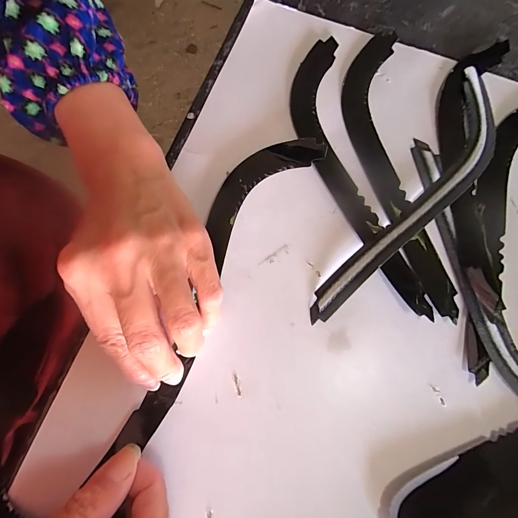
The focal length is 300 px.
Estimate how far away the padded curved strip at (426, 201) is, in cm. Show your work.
Edges: (479, 75), (314, 323)
True span: about 19.6 cm
Apparent span = sqrt((479 - 314)^2 + (323 - 75)^2) = 298 px
Distance = focal length * true span / apparent span = 300 * 19.6 / 298 = 19.7 cm
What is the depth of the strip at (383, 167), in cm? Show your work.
Edges: (376, 35), (442, 317)
True span: about 19.7 cm
Apparent span = sqrt((442 - 376)^2 + (317 - 35)^2) = 290 px
Distance = focal length * true span / apparent span = 300 * 19.7 / 290 = 20.4 cm
